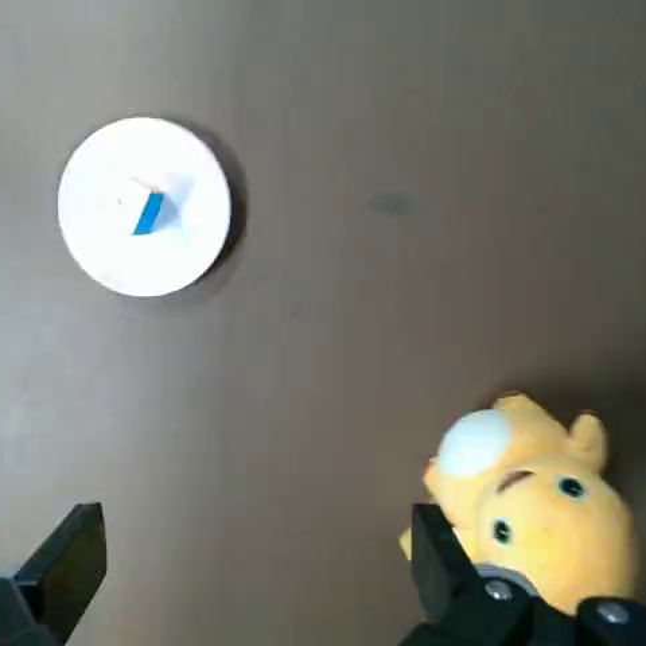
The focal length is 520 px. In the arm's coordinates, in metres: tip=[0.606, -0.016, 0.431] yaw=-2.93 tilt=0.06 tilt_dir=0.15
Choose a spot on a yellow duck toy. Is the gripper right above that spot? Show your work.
Yellow duck toy: at (540, 506)
Spot straight below the gripper: (308, 331)
Offset right in the image ≈ 0.173 m
Offset up in the image ≈ -0.103 m
Image right, in the arm's axes = (cos(yaw), sin(yaw)) = (cos(-2.93), sin(-2.93)) = (-0.978, -0.210)
Image up, in the arm's axes = (-sin(yaw), cos(yaw)) = (0.210, -0.978)
Move = offset right × image right + offset up × image up = 0.173 × (-0.978, -0.210) + (-0.103) × (0.210, -0.978) = (-0.191, 0.064) m
New position = tip + move = (0.606, -0.016) + (-0.191, 0.064) = (0.415, 0.048) m
Distance to move = √((-0.191)² + 0.064²) = 0.201 m
Lined up (within 0.02 m)? 0.201 ≥ 0.02, so no
